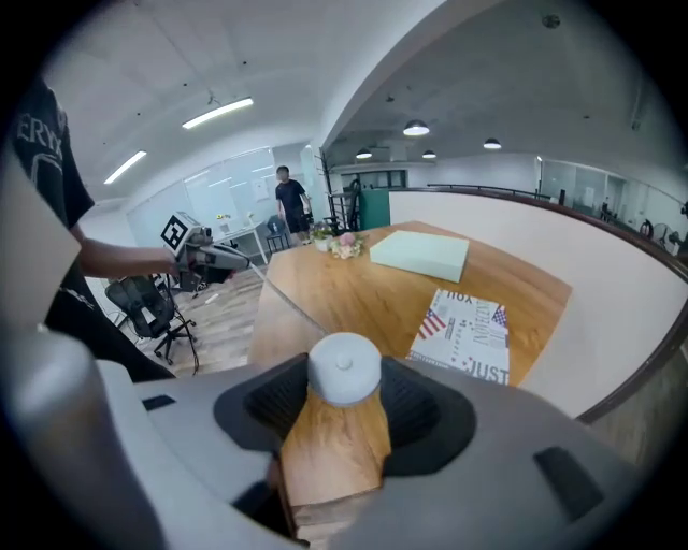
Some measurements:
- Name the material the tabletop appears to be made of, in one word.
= Wood
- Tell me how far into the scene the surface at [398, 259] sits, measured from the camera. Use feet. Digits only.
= 1.8
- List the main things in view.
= A wooden table with a pale green box, a printed booklet and flowers, plus a round white object, two people, chairs and ceiling lights.
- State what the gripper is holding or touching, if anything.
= The gripper is holding a round white object between its black fingers.
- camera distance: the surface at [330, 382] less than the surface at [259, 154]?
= Yes
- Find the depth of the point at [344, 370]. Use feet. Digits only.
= 0.3
